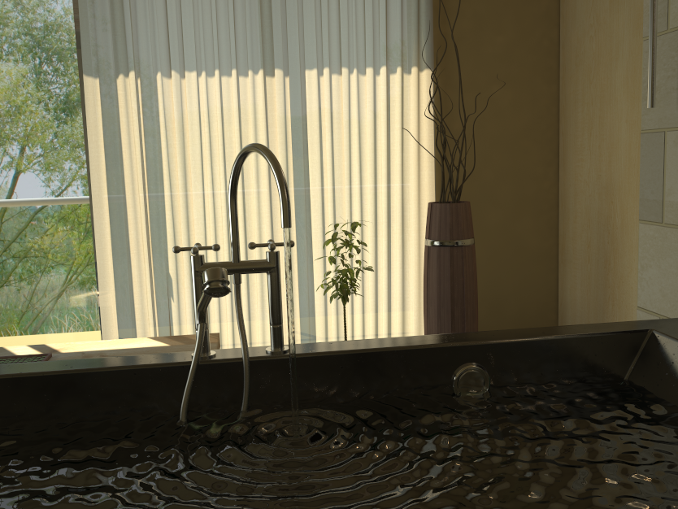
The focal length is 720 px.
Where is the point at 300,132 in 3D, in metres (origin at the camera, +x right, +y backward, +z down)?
(-0.20, -3.69, -0.62)

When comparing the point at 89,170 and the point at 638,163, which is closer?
the point at 638,163

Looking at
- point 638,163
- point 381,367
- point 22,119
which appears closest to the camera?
point 381,367

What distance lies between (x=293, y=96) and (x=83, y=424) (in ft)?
8.04

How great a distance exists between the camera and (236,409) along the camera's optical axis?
1.58 meters

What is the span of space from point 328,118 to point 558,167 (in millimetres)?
1289

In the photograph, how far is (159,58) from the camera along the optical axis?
11.7 ft

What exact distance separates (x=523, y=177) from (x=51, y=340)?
268 cm

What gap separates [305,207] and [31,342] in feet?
5.33

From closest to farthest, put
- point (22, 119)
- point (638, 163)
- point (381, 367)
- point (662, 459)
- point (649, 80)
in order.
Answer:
1. point (662, 459)
2. point (381, 367)
3. point (649, 80)
4. point (638, 163)
5. point (22, 119)

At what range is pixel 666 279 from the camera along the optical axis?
2367 millimetres

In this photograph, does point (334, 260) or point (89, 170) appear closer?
point (334, 260)

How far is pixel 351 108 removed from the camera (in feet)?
12.1

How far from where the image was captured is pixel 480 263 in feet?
12.9

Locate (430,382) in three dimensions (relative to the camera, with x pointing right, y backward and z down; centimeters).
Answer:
(21, -163, 29)

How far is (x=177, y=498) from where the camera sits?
1176 mm

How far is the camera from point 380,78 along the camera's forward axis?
3687mm

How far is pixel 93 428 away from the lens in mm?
1499

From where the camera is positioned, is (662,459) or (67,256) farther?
(67,256)

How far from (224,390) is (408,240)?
2345mm

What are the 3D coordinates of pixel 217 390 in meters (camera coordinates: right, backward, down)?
(-0.26, -1.57, 0.30)

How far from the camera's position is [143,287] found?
3.67 m

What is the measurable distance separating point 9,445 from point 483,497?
0.93m
